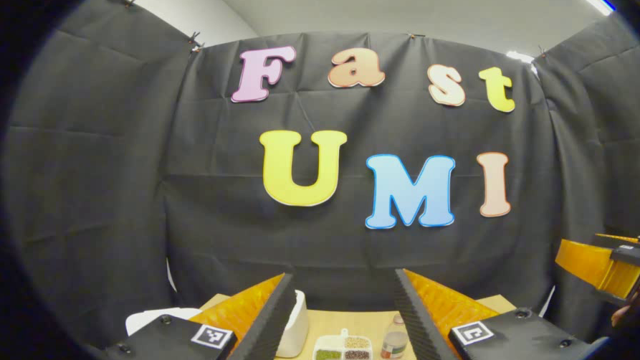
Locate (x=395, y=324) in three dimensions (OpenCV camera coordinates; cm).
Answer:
(15.6, 36.5, 38.9)

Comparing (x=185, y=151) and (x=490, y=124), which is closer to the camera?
(x=490, y=124)

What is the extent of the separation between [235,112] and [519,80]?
1.420 m

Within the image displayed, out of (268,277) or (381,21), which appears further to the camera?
(381,21)

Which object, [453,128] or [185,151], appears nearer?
[453,128]

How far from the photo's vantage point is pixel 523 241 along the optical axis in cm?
70.8

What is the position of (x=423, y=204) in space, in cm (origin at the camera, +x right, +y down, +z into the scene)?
(39.6, 11.1, 81.4)

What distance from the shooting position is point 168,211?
914 mm

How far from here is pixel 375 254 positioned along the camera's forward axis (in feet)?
2.704

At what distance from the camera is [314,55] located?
34.76 inches

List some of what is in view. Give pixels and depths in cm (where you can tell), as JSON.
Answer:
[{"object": "white rice cooker", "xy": [294, 334], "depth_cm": 50.5}, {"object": "small bottle", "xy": [394, 338]}]

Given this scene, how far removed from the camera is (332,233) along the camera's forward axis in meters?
0.851

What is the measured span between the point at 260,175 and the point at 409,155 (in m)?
0.590

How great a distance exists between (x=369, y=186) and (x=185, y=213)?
32.14 inches

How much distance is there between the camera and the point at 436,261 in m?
0.785

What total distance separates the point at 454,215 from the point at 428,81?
0.648m

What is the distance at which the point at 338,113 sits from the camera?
0.863m

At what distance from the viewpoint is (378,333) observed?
24.81 inches
